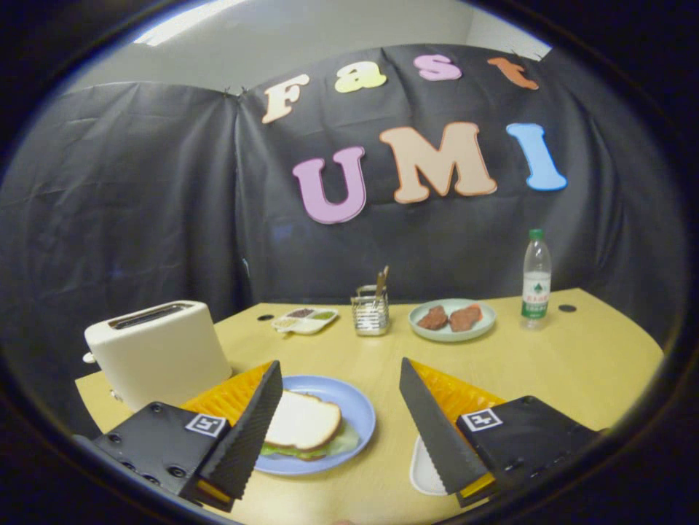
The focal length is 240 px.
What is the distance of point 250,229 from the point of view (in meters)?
1.07

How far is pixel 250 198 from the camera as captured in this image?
3.508ft

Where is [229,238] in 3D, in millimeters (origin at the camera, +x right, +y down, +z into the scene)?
(-574, -140, 1043)

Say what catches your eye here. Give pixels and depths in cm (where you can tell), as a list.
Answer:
- bread slice (303, 421): 20.8 cm
- greens (341, 442): 18.7 cm
- tray (422, 470)
- toaster (157, 354): 23.3 cm
- desk (571, 357)
- plate (361, 415): 23.8 cm

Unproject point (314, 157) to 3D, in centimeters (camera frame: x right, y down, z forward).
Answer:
(-15.1, -53.1, 94.6)

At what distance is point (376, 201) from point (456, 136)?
43.9 cm

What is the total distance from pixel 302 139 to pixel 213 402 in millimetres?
1148

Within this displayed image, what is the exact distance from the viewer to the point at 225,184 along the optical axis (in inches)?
40.83

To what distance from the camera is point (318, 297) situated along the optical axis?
3.351ft

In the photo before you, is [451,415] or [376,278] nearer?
[451,415]

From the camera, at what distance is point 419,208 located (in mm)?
819

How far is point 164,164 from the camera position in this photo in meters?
0.73

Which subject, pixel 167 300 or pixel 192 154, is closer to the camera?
pixel 167 300

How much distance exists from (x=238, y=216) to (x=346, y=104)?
0.81 meters

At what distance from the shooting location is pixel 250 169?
3.482ft

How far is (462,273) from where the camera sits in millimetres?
790

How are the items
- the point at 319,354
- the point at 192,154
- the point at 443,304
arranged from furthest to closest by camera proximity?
the point at 192,154
the point at 443,304
the point at 319,354

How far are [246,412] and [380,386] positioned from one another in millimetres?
305
